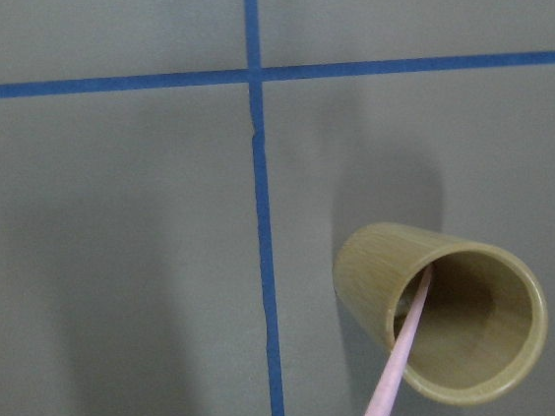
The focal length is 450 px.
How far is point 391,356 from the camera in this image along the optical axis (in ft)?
0.687

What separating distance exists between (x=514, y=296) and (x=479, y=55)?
195 mm

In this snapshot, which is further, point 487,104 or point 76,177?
point 487,104

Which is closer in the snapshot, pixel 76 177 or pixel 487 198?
pixel 76 177

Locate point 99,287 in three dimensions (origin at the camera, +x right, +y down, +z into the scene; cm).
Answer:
(-13.3, 6.0, 33.8)

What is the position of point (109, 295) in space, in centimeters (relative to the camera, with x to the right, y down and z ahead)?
(-12.6, 6.6, 33.9)

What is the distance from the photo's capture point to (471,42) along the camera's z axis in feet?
1.145

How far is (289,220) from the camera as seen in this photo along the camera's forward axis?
0.347 meters

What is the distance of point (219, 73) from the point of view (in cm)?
33.5

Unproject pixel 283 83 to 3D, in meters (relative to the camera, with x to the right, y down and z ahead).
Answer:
(0.005, -0.094, 0.340)

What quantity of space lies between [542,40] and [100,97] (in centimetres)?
33.9

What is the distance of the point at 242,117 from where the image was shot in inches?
13.34

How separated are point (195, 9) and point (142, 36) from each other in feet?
0.144

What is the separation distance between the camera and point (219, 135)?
338mm

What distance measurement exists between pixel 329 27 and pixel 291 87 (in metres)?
0.053

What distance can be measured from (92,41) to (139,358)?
0.781ft

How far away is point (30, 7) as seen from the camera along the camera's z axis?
32.1cm

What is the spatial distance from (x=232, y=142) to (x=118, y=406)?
0.717 feet

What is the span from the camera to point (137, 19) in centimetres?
32.8

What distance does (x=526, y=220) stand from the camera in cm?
36.2

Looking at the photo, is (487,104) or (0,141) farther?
(487,104)
